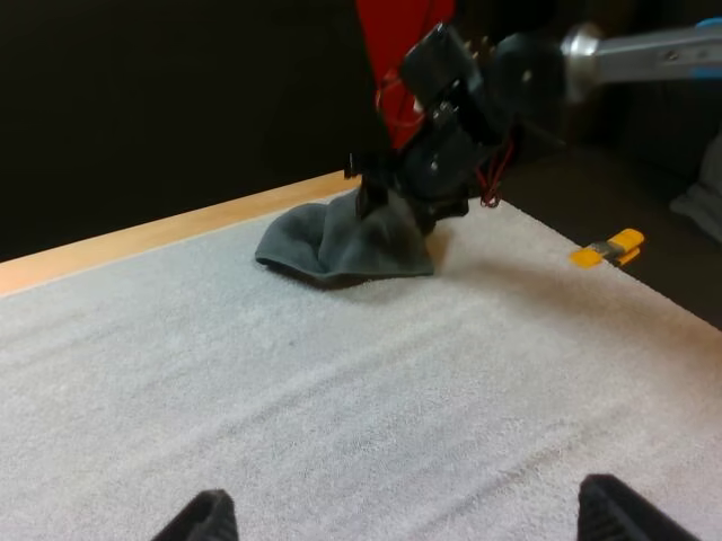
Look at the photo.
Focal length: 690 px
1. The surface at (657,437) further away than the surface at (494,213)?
no
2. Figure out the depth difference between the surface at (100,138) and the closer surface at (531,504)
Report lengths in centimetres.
46.3
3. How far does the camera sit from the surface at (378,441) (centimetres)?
52.2
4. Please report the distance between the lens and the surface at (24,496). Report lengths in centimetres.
45.8
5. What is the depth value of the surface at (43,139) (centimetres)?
91.2
